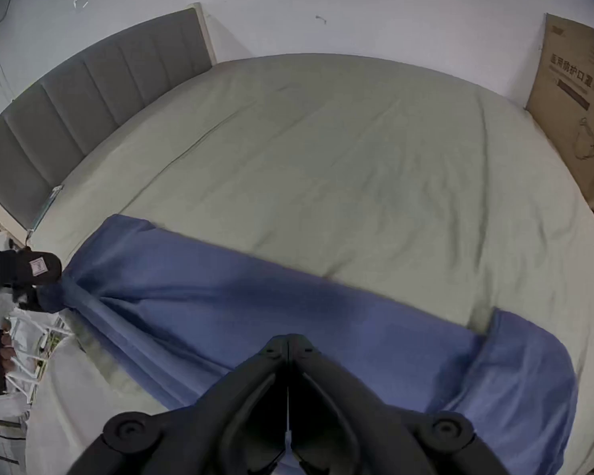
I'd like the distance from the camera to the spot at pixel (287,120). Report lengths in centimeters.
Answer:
38.8 cm
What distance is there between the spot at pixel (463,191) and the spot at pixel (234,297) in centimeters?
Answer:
31.8 cm
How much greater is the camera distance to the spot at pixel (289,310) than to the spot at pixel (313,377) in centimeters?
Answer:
11.8 cm
